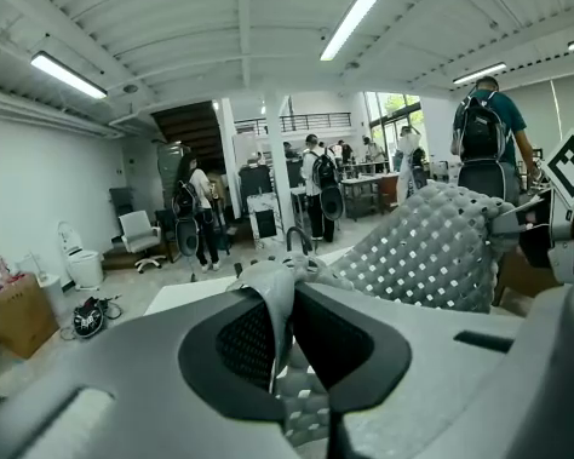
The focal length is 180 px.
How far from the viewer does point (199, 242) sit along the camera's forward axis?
89.07 inches

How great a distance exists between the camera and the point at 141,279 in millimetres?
2239

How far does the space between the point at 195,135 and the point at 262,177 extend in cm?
191.0

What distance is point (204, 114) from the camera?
3.022 metres

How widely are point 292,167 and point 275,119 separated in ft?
2.983

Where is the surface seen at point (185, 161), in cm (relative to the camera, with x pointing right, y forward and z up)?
(-124.4, 196.4, 78.8)

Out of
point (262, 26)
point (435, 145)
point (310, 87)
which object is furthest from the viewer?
point (435, 145)

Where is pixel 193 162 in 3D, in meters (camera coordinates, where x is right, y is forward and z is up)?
(-1.162, 2.002, 0.783)

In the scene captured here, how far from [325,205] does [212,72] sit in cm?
266.8

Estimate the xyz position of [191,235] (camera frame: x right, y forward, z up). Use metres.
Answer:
(-1.149, 2.108, -0.100)

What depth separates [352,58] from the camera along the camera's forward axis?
206.2 cm

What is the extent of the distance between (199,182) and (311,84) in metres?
2.634

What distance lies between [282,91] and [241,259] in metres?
2.852

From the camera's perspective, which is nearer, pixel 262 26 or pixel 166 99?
pixel 262 26

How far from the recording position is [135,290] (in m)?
1.986

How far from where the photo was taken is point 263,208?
2.706 metres

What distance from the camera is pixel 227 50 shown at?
63.05 inches

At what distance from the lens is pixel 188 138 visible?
11.145 feet

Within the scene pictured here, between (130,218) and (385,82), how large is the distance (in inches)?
218.09

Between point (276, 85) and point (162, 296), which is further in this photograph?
point (276, 85)

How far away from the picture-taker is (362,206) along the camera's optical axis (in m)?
3.624

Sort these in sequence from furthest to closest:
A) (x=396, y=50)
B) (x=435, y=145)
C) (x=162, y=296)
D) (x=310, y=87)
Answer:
1. (x=435, y=145)
2. (x=310, y=87)
3. (x=396, y=50)
4. (x=162, y=296)

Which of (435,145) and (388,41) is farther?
(435,145)
